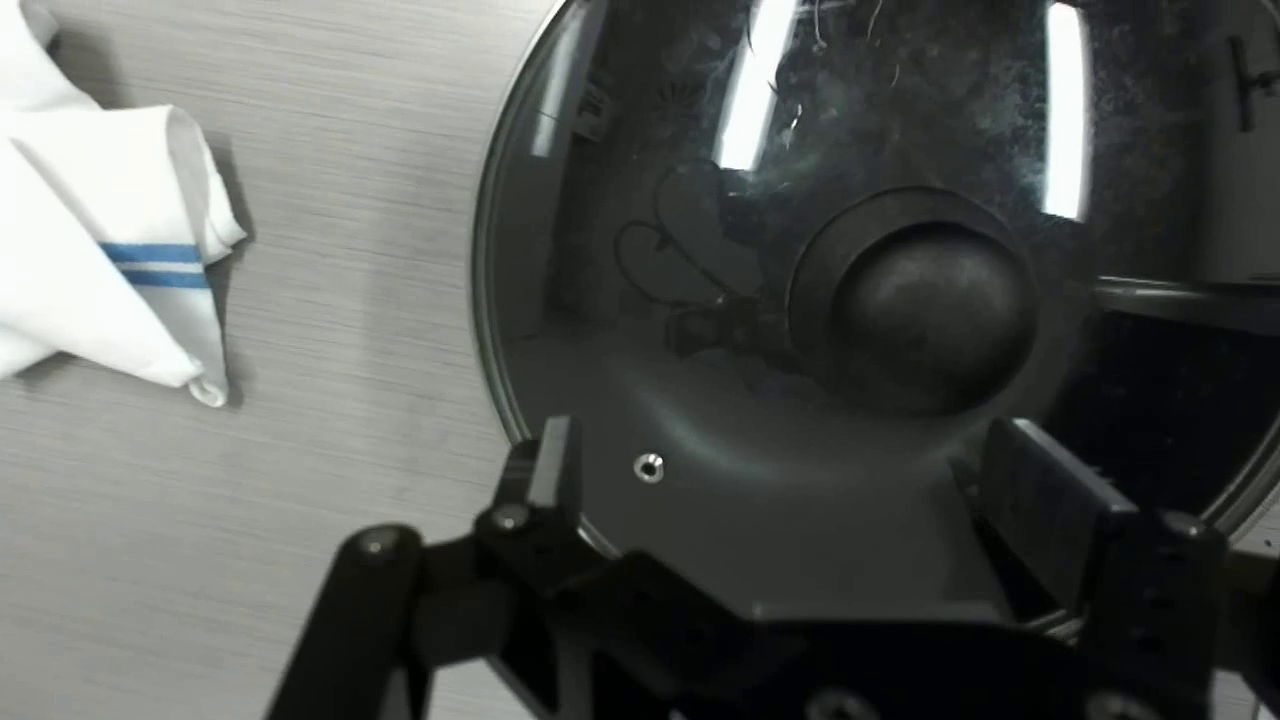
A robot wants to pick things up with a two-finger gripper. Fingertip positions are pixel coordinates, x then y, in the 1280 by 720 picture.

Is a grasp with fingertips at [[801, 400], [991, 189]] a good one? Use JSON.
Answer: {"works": true}

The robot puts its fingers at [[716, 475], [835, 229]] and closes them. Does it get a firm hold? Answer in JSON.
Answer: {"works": false, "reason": "finger_hits_object"}

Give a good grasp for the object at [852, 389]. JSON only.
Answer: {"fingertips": [[844, 430], [948, 157]]}

